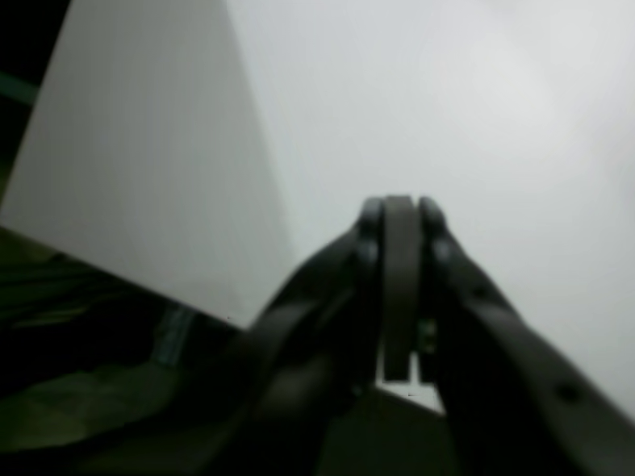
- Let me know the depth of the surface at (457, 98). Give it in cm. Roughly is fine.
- Close to 19 cm.
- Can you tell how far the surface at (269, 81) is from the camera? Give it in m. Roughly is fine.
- Maybe 0.21 m.
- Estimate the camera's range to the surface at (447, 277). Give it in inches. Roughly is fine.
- Roughly 3 in.
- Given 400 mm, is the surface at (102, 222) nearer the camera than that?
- yes
